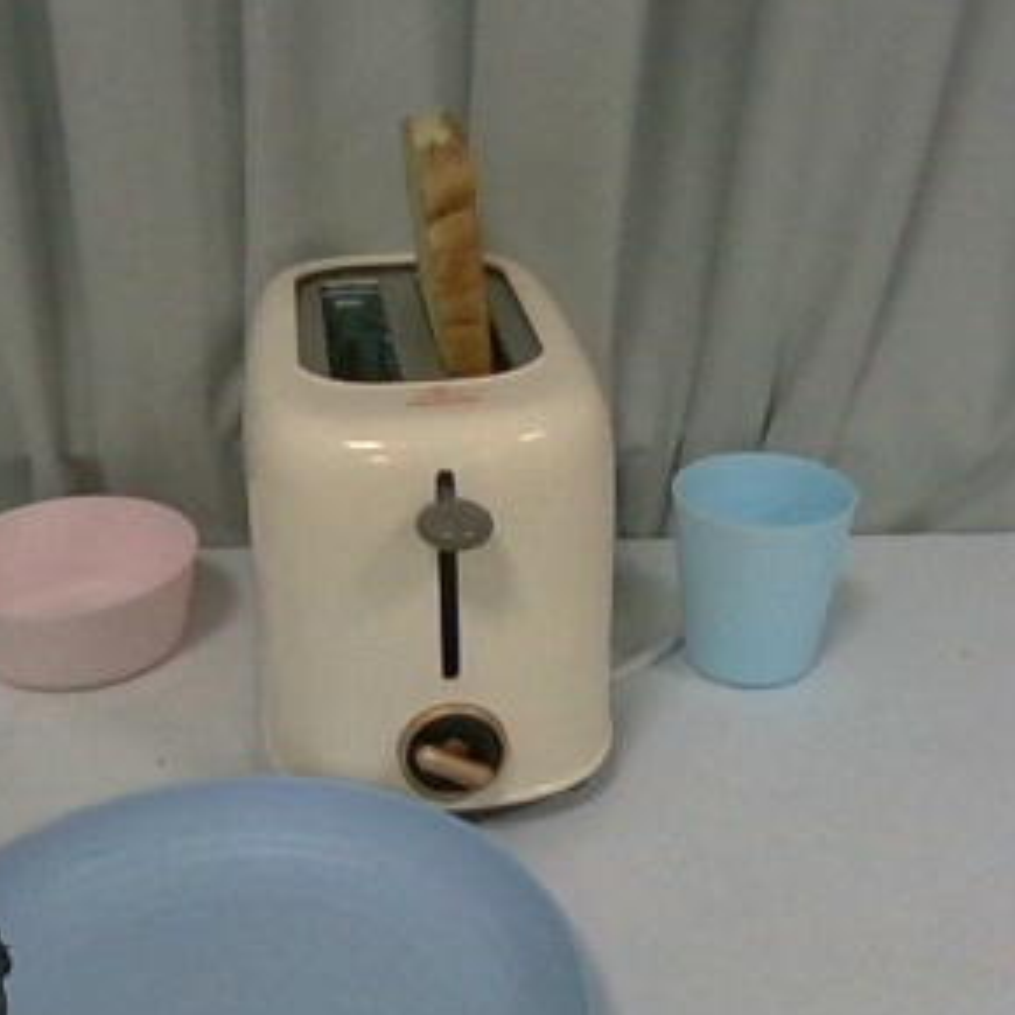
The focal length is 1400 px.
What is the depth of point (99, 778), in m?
0.562
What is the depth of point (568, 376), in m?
0.488
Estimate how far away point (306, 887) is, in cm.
49.1
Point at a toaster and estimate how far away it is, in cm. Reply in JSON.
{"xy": [432, 512], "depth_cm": 45.1}
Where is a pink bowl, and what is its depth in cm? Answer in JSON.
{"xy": [99, 554], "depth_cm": 68.2}
